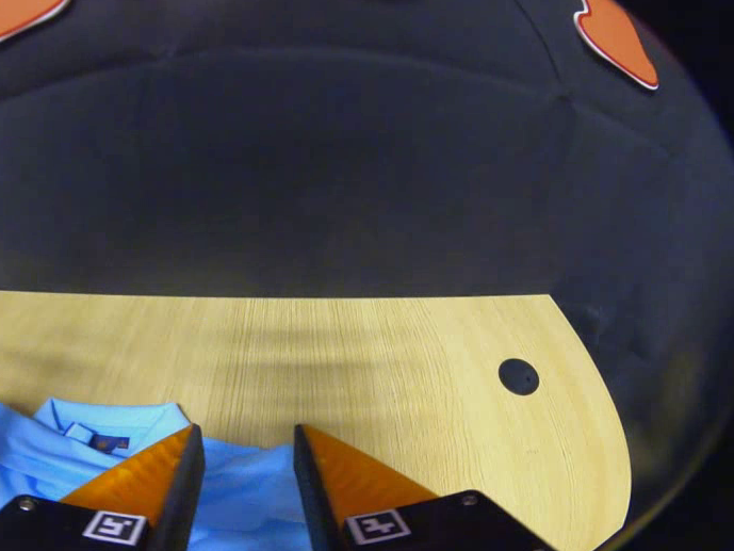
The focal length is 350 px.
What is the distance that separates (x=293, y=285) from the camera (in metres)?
0.353

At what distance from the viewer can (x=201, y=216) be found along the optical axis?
26.7cm

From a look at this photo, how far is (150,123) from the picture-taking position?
0.634 feet

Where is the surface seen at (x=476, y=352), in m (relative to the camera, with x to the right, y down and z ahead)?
(0.124, 0.089, 0.352)

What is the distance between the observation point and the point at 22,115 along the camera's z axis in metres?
0.143

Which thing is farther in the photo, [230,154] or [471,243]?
[471,243]

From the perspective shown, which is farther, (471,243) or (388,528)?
(471,243)

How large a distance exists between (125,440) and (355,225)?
0.287 metres

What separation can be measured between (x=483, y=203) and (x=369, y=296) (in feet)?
0.564

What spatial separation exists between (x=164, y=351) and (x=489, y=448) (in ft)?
1.066

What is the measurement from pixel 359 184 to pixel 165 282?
9.25 inches

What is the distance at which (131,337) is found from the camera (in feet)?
0.930

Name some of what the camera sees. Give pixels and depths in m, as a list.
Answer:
- table (369, 361): 0.320 m

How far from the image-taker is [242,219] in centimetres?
27.7

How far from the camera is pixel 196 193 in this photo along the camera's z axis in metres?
0.248

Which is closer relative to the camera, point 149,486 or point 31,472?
point 149,486

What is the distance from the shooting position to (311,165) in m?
0.251

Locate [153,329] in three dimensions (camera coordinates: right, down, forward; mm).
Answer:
(-217, 66, 300)
